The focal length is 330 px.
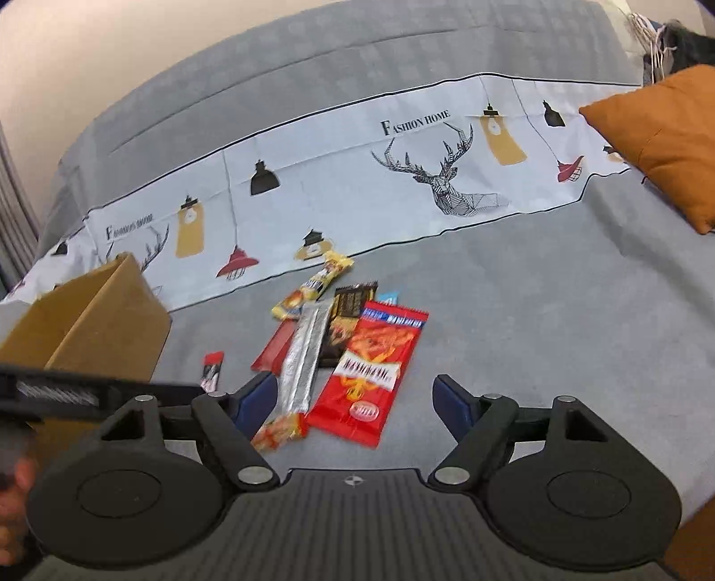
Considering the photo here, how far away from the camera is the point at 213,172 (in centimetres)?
56.6

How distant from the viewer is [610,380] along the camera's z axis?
207 millimetres

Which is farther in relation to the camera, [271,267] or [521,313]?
[271,267]

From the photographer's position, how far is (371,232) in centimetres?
49.0

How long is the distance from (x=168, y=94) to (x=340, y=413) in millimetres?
714

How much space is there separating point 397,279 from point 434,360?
136 mm

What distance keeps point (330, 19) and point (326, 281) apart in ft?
1.78

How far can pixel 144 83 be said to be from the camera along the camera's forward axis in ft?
1.72

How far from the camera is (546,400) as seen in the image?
0.713ft

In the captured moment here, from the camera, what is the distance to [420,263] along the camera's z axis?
41.0cm

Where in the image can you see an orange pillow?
(661,138)

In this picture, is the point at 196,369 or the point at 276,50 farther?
the point at 276,50

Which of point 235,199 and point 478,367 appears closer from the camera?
point 478,367

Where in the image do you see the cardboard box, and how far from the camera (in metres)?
(93,322), 0.287 metres

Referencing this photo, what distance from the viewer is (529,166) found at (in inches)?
19.30

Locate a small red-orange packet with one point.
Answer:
(279, 431)

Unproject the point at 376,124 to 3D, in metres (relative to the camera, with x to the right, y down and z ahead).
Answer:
(0.037, -0.316, 0.536)

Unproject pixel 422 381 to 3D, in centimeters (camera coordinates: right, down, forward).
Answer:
(5.6, 6.6, 26.9)

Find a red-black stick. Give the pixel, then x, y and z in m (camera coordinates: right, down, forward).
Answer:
(211, 371), at (-0.163, 0.078, 0.348)

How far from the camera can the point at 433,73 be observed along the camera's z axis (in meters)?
0.51

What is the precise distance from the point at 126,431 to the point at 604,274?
0.42m

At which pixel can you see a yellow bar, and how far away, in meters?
(315, 284), 0.399 meters

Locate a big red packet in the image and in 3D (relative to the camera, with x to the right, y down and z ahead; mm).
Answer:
(370, 371), at (13, 58, 279)
